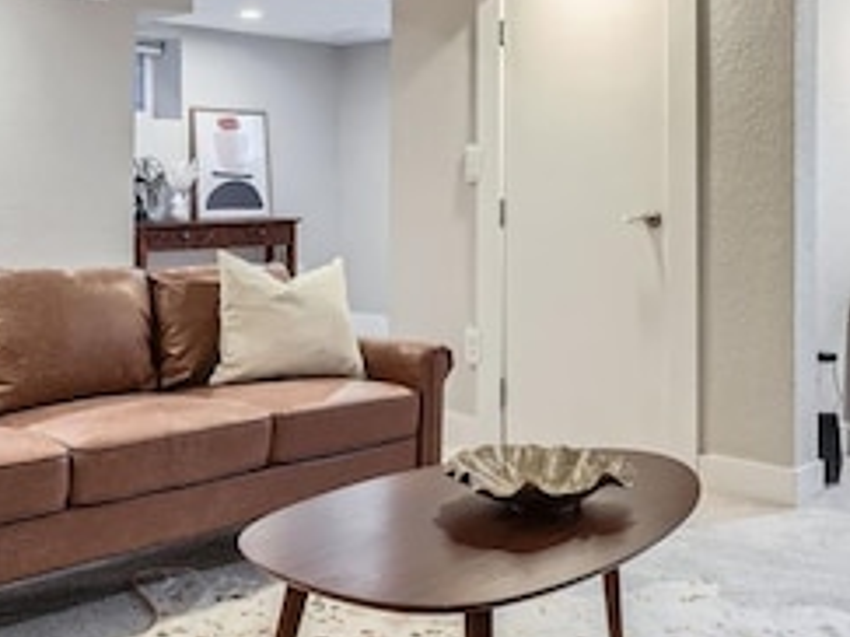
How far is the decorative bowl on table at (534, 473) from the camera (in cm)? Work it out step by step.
Opposite edges: (447, 476), (624, 481)
Real span: about 36.9 cm
Apparent span = sqrt((624 - 447)^2 + (481 - 476)^2) = 177 px
Focal length: about 1070 px
Distance = focal length * real span / apparent span = 1070 * 36.9 / 177 = 223.1 cm
